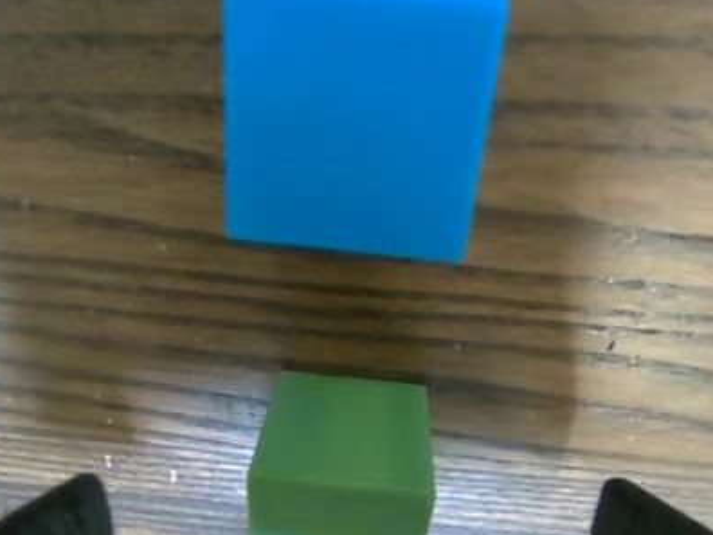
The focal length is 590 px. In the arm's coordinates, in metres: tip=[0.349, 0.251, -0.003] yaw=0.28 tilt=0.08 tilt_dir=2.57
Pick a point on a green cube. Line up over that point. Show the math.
Green cube: pixel (337, 514)
Going straight down, the gripper lands at: (352, 506)
Error right in the picture ≈ -0.002 m
Error up in the picture ≈ 0.011 m
Picture right, in the arm's axes = (cos(yaw), sin(yaw)) = (cos(0.28), sin(0.28)) = (0.961, 0.276)
Picture up, in the arm's axes = (-sin(yaw), cos(yaw)) = (-0.276, 0.961)
Move = error right × picture right + error up × picture up = -0.002 × (0.961, 0.276) + 0.011 × (-0.276, 0.961) = (-0.005, 0.010) m
Target = tip + move = (0.349, 0.251) + (-0.005, 0.010) = (0.344, 0.261) m
Length of the move = √((-0.005)² + 0.010²) = 0.011 m
Lined up already (within 0.02 m)? 0.011 < 0.02, so yes
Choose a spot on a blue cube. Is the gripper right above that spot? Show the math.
Blue cube: pixel (362, 114)
Going straight down, the gripper lands at: (352, 506)
Error right in the picture ≈ 0.000 m
Error up in the picture ≈ 0.064 m
Picture right, in the arm's axes = (cos(yaw), sin(yaw)) = (cos(0.28), sin(0.28)) = (0.961, 0.276)
Picture up, in the arm's axes = (-sin(yaw), cos(yaw)) = (-0.276, 0.961)
Move = error right × picture right + error up × picture up = 0.000 × (0.961, 0.276) + 0.064 × (-0.276, 0.961) = (-0.018, 0.062) m
Target = tip + move = (0.349, 0.251) + (-0.018, 0.062) = (0.331, 0.313) m
Length of the move = √((-0.018)² + 0.062²) = 0.065 m
Lined up (within 0.02 m)? 0.065 ≥ 0.02, so no
